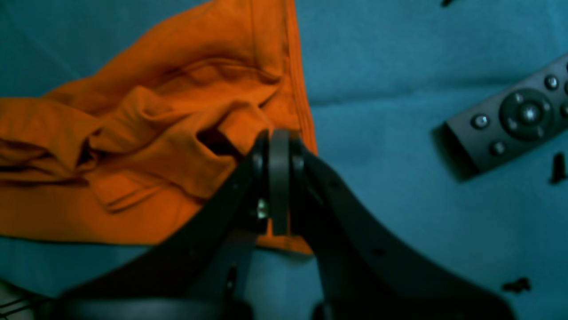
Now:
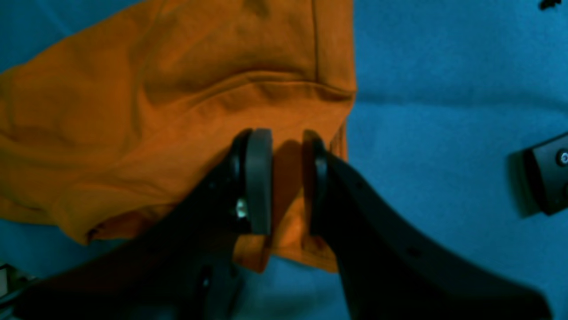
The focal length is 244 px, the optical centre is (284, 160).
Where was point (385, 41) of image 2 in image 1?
[321, 55]
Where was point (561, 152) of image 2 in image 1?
[476, 117]
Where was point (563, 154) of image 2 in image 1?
[479, 118]
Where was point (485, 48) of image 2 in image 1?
[398, 48]
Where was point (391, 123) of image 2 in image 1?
[336, 116]
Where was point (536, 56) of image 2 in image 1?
[440, 47]
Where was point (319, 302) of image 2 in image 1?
[301, 285]
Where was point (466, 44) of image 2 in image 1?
[383, 48]
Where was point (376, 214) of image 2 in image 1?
on the gripper
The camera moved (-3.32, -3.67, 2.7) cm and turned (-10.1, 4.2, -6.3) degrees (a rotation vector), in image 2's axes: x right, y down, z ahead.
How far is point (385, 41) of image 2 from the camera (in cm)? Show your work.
Same point in image 1: (321, 55)
Lens distortion: small
Without the rotation = (321, 55) rotated by (10.1, -4.2, 6.3) degrees = (320, 5)
Shift in x = 320 − 385 = -65 px
Pixels from centre = 320 − 284 = 36 px
Depth = (focal length × move right − pixels from centre × move ahead) / shift = (244 × (-3.32) − 36 × 2.7) / (-65) = (-810.08 − 97.2) / (-65) = -907.28 / (-65) = 14.0 cm
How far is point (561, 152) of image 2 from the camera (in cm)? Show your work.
Same point in image 1: (476, 117)
Lens distortion: too large to triangulate
Depth by eye ≈ 12.3 cm
